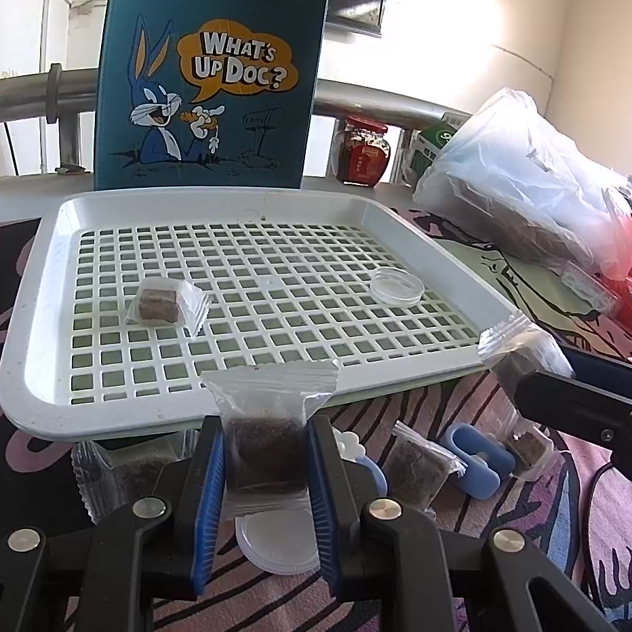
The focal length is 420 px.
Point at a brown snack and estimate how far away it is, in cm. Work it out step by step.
Location: (265, 449)
Opposite edges: (264, 417), (267, 495)
Span in pixels = √((267 − 264)² + (495 − 417)²) = 78 px
Actual span ≈ 2.3 cm
Depth = focal length × actual span ÷ span in pixels = 420 × 2.3 ÷ 78 = 12.4 cm
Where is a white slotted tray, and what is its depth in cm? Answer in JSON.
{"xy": [284, 262], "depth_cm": 32.0}
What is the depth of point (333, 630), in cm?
12.1
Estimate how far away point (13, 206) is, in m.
0.38
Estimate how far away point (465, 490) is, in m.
0.17
